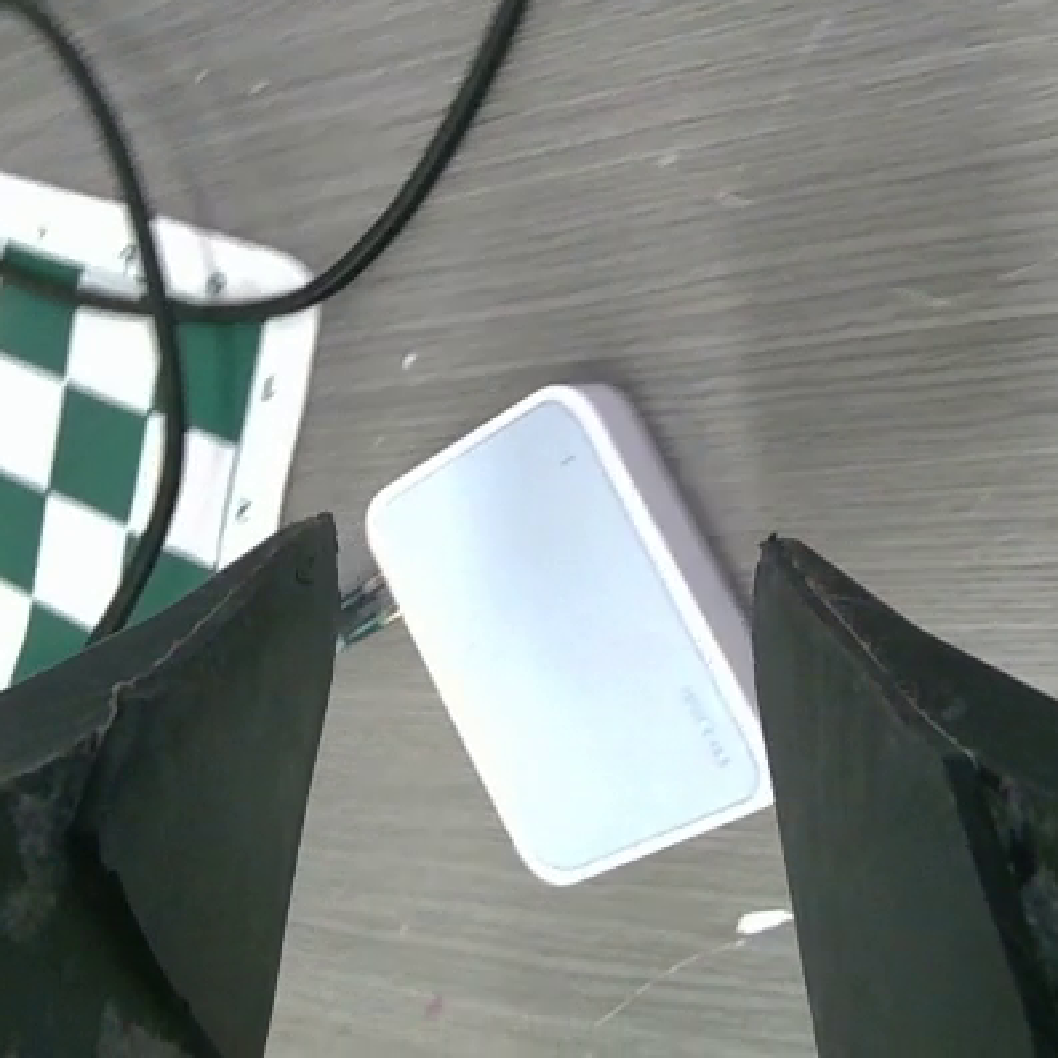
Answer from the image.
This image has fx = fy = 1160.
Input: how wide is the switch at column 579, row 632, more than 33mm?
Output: Yep
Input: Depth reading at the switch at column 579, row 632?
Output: 262mm
